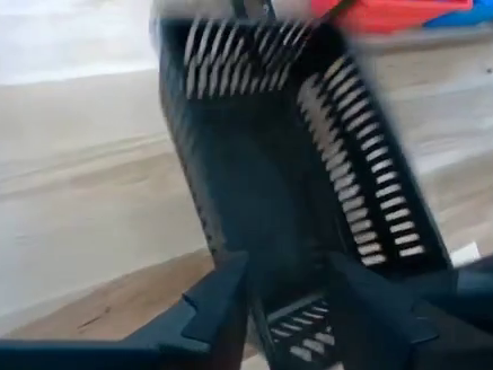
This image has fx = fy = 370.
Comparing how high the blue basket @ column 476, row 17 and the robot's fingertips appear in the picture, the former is higher.
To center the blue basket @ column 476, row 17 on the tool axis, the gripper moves 187 mm right and 105 mm up.
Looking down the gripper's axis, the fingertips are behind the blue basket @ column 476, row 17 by 273 mm.
